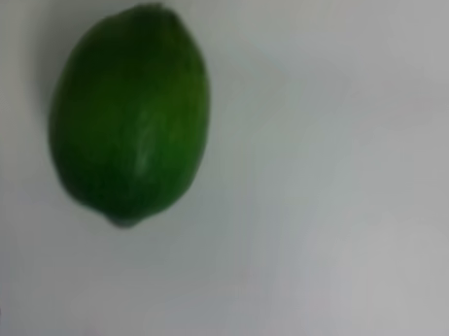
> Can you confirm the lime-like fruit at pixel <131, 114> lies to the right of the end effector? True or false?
False.
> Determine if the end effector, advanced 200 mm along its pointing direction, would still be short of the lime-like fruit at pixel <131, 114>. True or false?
False.
